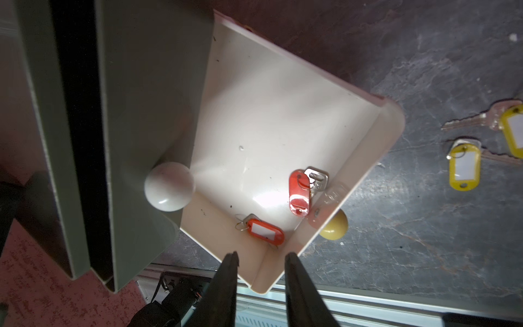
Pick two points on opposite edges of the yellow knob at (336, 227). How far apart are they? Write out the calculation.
Actual size ≈ 2.8 cm
Edges: (327, 239), (346, 216)
Apparent size = sqrt((346 - 327)^2 + (239 - 216)^2) = 30 px
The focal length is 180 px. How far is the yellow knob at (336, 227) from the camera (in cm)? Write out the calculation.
Distance = focal length * actual size / apparent size = 180 * 2.8 / 30 = 16.8 cm
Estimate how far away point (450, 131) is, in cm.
18.8
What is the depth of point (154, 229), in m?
0.144
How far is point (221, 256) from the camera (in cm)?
20.5
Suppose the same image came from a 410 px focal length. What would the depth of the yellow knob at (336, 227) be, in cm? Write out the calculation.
Distance = focal length * actual size / apparent size = 410 * 2.8 / 30 = 38.3 cm
